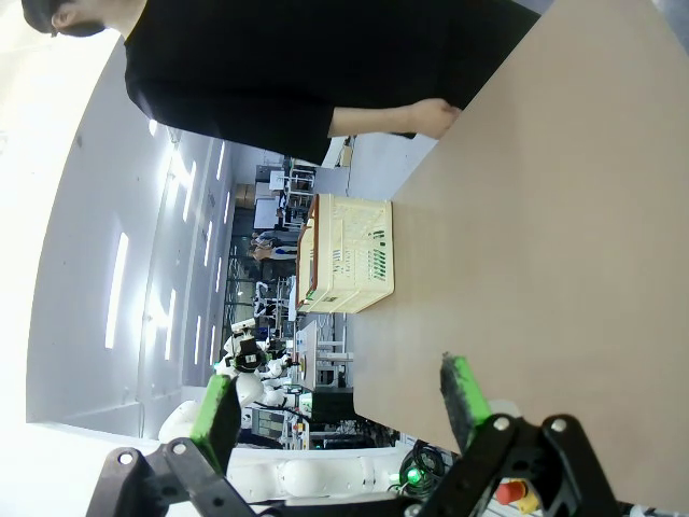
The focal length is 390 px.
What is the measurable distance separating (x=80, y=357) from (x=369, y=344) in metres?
2.60

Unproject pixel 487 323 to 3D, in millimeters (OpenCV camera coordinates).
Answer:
(218, 90, 561)

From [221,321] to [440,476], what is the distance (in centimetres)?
475.1

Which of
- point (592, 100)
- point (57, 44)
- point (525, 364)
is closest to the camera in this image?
point (592, 100)

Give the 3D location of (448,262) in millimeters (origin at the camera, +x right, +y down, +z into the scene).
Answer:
(193, -4, 703)

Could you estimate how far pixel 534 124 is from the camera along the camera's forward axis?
468mm

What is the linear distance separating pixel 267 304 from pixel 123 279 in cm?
231.7

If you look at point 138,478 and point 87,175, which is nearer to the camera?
point 138,478

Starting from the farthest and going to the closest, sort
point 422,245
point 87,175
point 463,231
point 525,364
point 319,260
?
point 87,175 > point 319,260 > point 422,245 > point 463,231 > point 525,364

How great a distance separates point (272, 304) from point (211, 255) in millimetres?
1084

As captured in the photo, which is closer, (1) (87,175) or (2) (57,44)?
(2) (57,44)

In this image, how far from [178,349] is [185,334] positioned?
247 millimetres

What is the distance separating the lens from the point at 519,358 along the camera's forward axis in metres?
0.47

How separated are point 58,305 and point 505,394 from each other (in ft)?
9.40

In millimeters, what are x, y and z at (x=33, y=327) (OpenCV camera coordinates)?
(-2031, 415, 1949)

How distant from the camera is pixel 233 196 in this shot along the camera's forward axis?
5223mm

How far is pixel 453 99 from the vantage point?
725 millimetres

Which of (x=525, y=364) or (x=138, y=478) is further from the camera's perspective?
(x=525, y=364)

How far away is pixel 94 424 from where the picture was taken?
2.63 metres

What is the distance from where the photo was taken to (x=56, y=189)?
2.06m

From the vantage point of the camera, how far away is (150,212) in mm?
3804

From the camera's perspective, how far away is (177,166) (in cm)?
418.7

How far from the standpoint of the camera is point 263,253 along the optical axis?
5.28 m
